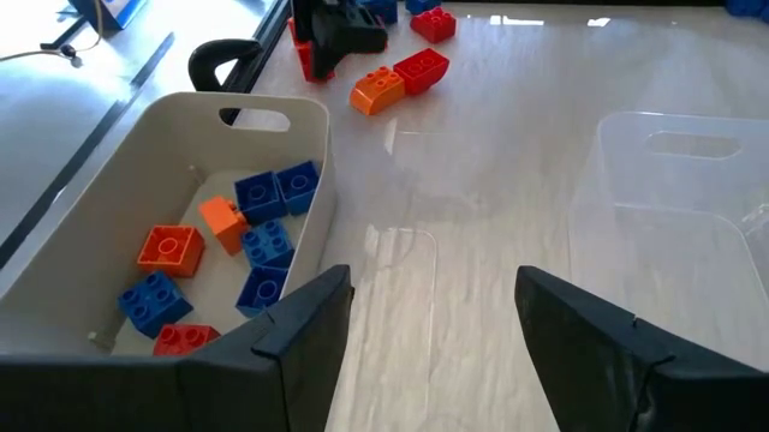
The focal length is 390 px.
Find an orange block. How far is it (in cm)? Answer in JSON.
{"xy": [380, 88], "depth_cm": 37.1}
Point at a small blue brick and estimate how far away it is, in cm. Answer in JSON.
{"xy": [153, 304], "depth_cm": 25.4}
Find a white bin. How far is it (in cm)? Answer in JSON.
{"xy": [180, 160], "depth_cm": 31.2}
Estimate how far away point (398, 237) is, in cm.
30.1
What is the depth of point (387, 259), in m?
0.291
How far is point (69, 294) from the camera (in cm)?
22.9
